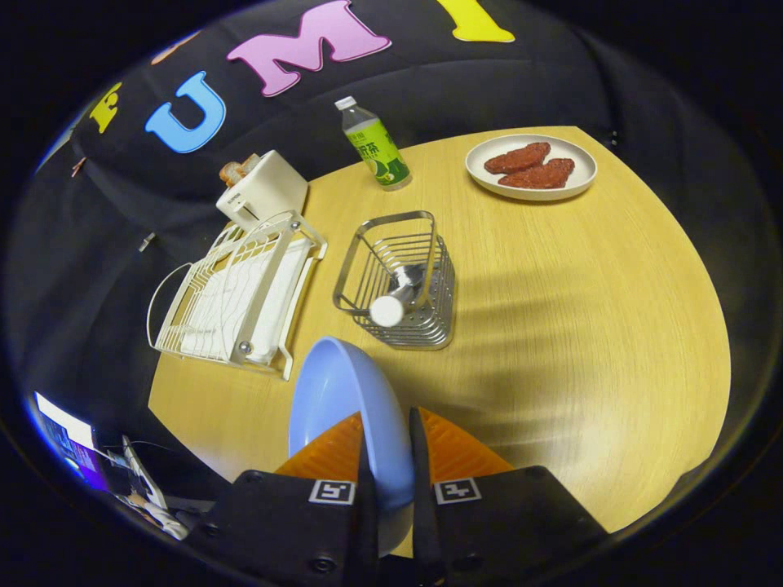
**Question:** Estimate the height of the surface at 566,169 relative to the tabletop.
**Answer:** 0.021 m

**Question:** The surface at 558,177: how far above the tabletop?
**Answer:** 0.019 m

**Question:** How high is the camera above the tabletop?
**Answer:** 0.226 m

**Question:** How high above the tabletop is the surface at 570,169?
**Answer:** 0.019 m

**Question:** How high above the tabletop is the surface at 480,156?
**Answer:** 0.028 m

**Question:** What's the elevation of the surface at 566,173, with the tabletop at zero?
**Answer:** 0.018 m

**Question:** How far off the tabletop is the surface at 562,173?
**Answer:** 0.020 m

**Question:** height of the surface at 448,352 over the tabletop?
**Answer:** 0.000 m

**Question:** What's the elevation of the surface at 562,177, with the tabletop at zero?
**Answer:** 0.018 m

